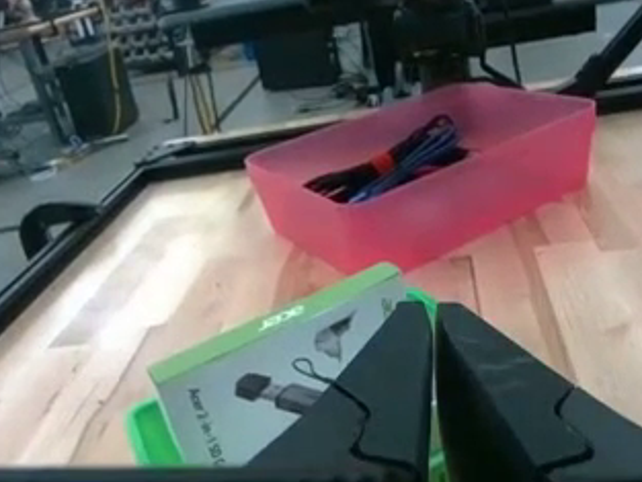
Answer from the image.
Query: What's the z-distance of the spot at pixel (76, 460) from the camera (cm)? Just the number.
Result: 38.1
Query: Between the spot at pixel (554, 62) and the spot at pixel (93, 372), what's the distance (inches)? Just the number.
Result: 35.0
